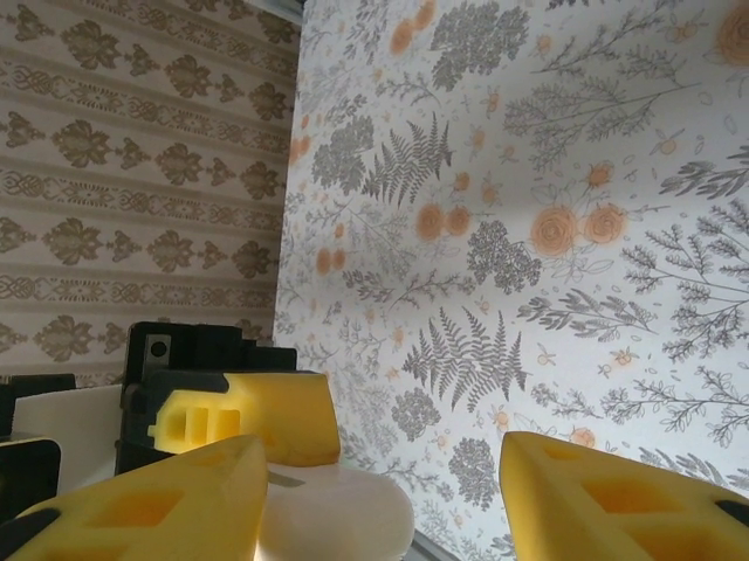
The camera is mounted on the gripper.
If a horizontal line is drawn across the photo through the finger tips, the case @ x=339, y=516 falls below it.
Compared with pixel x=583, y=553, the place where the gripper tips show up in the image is higher.
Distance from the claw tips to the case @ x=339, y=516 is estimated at 1.5 cm.
